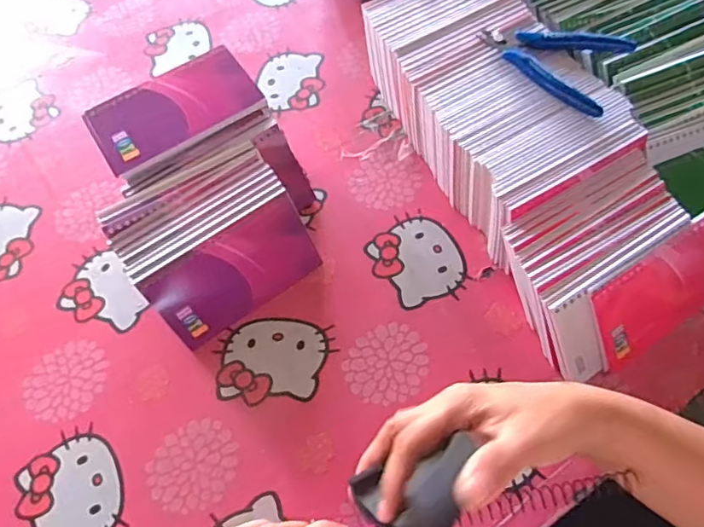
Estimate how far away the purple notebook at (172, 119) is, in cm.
44.9
